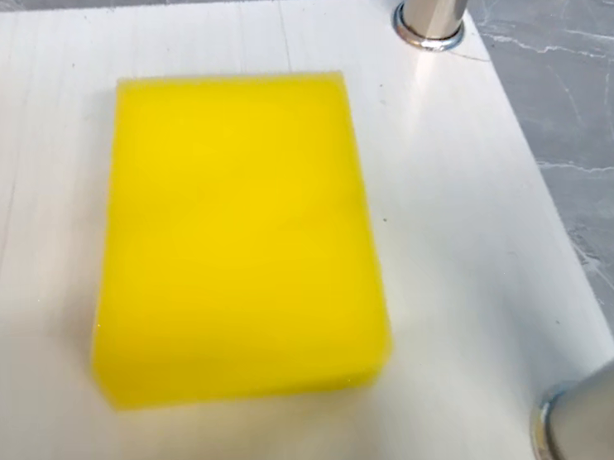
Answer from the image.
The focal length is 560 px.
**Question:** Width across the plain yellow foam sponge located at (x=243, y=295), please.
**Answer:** I'd estimate 6.7 centimeters.

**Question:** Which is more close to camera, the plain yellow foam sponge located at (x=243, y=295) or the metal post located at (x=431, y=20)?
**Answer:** Closer: the plain yellow foam sponge

